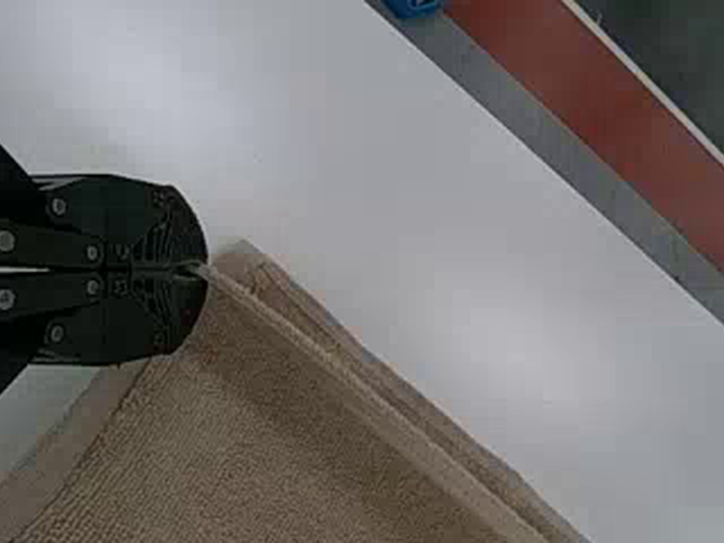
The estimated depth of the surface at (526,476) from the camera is 0.293m.
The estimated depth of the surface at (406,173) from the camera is 0.328m.
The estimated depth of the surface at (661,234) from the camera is 2.062m.
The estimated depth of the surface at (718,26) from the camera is 3.598m.
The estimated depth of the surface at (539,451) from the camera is 0.304m.
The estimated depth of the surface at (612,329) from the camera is 0.374m.
